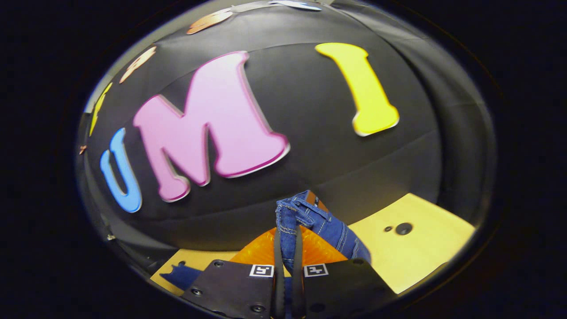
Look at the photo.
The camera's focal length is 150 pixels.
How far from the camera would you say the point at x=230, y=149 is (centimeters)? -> 26.2 cm.
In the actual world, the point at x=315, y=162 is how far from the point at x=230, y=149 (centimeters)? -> 17.5 cm.
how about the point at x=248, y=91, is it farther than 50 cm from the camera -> No.
